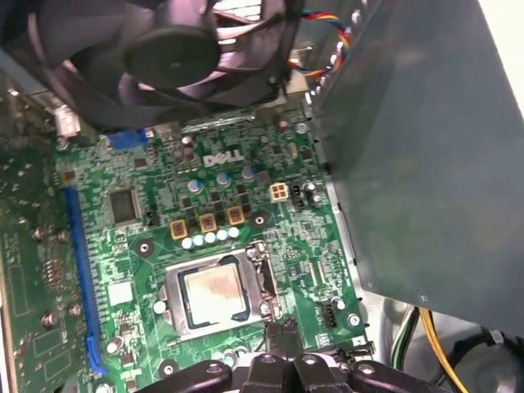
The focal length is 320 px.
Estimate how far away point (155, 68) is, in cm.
12.1
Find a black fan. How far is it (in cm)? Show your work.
Position in the image: (132, 63)
Endpoints: (22, 64), (286, 64)
Span in the image = 286 - 22 = 264 px
Real span: about 9.8 cm
Distance = focal length * real span / span in the image = 320 * 9.8 / 264 = 11.9 cm
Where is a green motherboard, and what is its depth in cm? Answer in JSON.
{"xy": [205, 224], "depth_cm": 20.2}
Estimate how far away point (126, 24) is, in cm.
10.7
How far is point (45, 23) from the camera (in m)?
0.10
